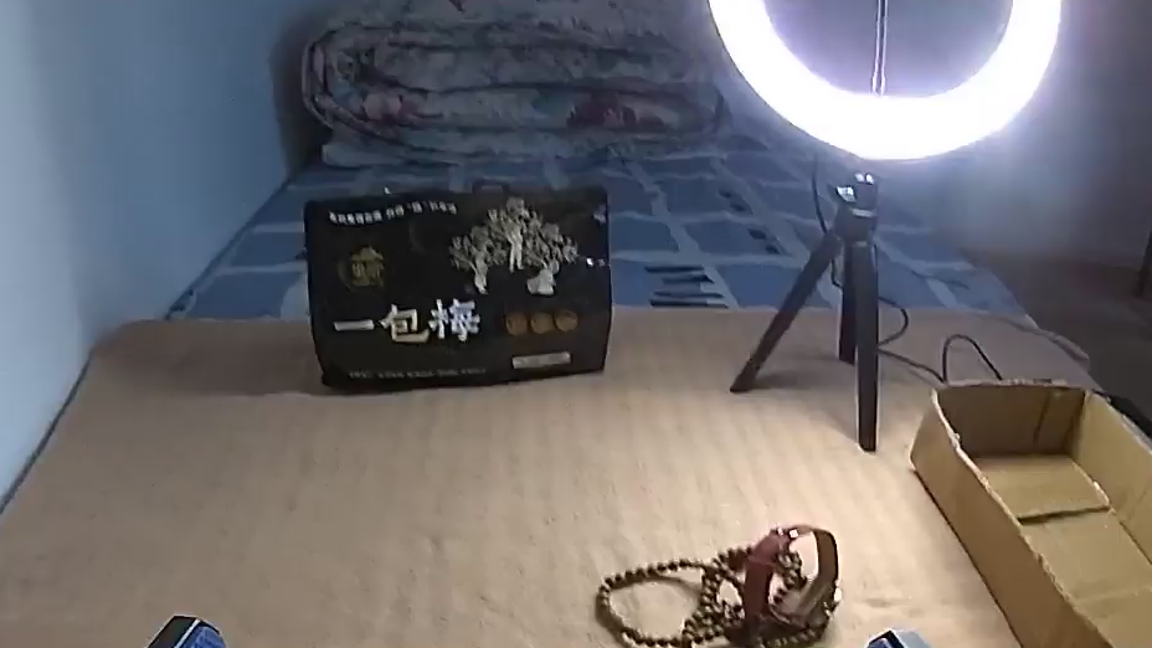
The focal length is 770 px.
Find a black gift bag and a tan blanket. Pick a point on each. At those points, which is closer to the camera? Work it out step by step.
Black gift bag: pixel (431, 287), depth ~ 58.0 cm
Tan blanket: pixel (396, 567), depth ~ 44.5 cm
Comparison: 44.5 < 58.0
Answer: tan blanket
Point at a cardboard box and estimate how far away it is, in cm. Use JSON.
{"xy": [1121, 584], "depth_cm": 39.9}
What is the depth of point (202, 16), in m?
0.818
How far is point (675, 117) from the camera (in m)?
1.213
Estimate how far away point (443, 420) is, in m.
0.574
